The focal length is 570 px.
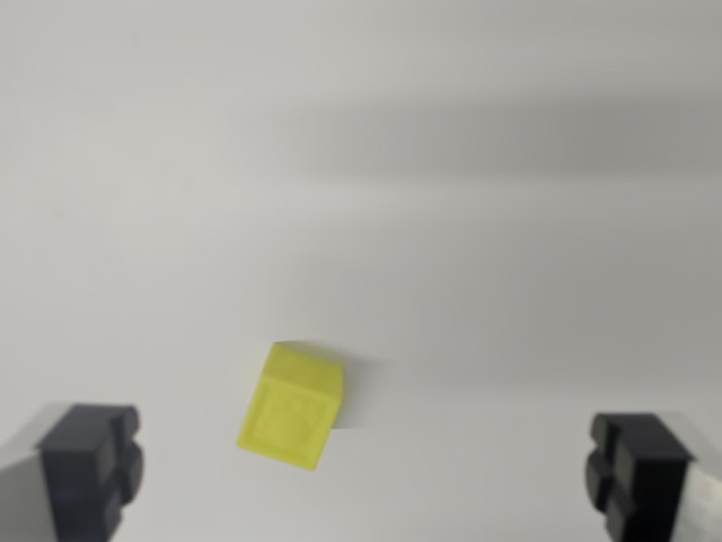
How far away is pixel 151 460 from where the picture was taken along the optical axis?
42.7 centimetres

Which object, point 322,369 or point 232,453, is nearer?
point 322,369

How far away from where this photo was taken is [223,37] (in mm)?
361

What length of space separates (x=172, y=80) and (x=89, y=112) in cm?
5.7

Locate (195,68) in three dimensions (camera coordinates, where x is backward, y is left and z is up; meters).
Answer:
(-0.365, 0.110, 0.130)

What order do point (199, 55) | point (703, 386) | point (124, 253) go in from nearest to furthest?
point (199, 55)
point (124, 253)
point (703, 386)

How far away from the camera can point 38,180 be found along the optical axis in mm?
379

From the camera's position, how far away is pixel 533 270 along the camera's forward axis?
39.9 centimetres

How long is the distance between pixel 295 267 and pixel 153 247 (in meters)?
0.096

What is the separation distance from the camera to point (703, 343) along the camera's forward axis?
16.23 inches

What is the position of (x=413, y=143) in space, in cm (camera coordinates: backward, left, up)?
(-37.7, -2.9, 8.5)

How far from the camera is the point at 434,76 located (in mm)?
368

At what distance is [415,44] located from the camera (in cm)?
36.3

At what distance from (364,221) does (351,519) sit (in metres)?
0.232

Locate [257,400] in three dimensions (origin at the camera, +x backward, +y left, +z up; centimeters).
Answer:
(-36.4, 7.1, -8.1)

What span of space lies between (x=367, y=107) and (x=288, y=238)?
10.2 cm

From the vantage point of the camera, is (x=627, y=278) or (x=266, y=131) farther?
(x=627, y=278)

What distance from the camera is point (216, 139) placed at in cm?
37.5

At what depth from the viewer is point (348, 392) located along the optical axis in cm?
41.8

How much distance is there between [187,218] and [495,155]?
21.0 cm

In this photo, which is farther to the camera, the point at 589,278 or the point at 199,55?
the point at 589,278

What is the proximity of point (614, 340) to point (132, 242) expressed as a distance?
34.4 cm

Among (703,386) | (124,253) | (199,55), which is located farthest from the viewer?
(703,386)
